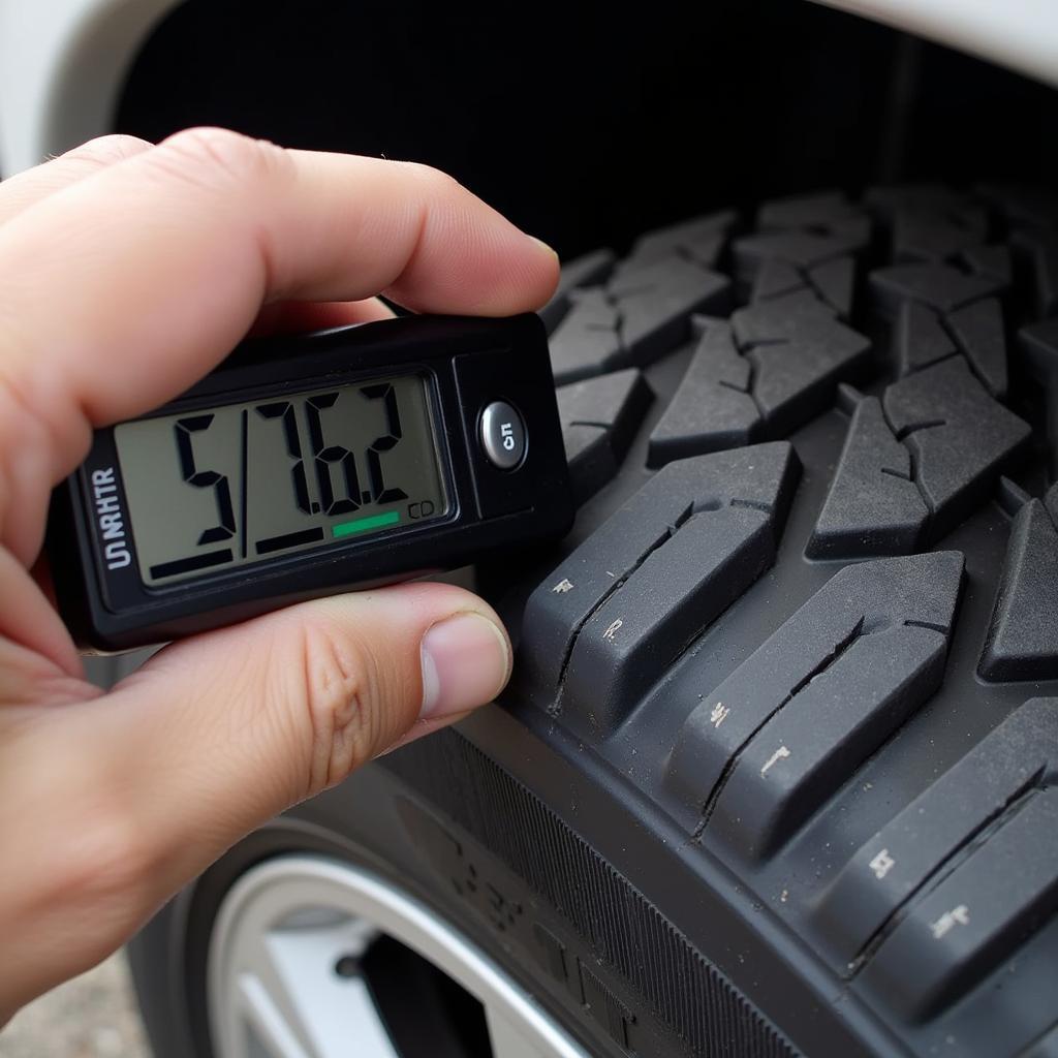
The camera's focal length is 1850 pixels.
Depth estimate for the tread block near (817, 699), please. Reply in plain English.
The tread block near (817, 699) appears at a camera distance of 9.1 inches.
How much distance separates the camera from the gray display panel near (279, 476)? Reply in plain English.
The range from the camera to the gray display panel near (279, 476) is 9.9 inches.
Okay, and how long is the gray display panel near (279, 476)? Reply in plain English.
Physically, the gray display panel near (279, 476) is about 1.7 inches in length.
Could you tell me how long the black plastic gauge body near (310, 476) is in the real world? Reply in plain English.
At full length, the black plastic gauge body near (310, 476) measures close to 2.8 inches.
